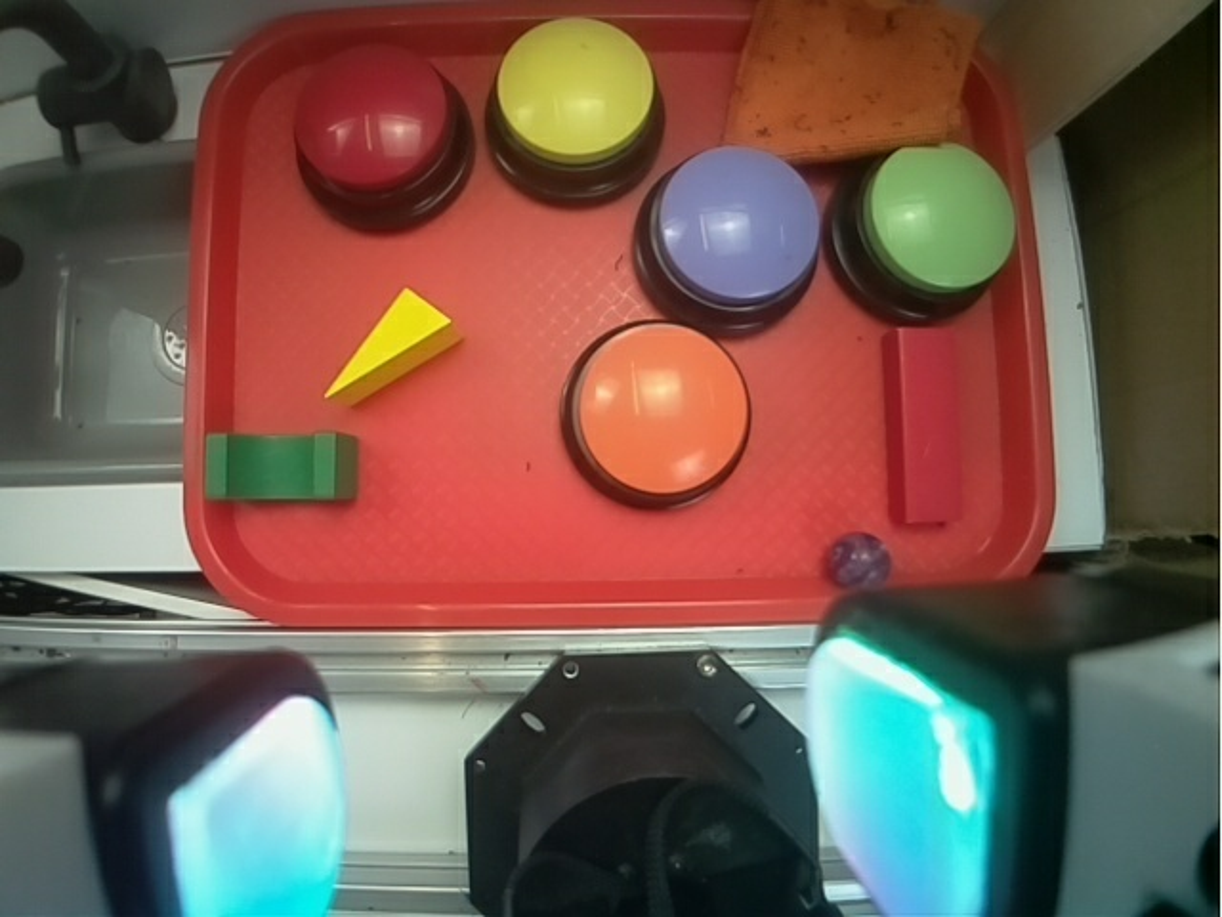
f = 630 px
Okay, and how long is the green arch block @ 279,467, in inches? Leave out the unit. Answer: 2.6
How about the orange button @ 657,407, does it exceed 4 inches across? Return a boolean. Answer: false
How wide is the green arch block @ 279,467 where the fingers would close on it, in inches? Leave out the unit. Answer: 1.1
Need depth of the small yellow wedge @ 390,348 from the camera. Use inches. Leave out the unit. Answer: 10.6
How much distance separates the camera from the red tray @ 476,556, in inches? Leave out the unit. Answer: 11.4
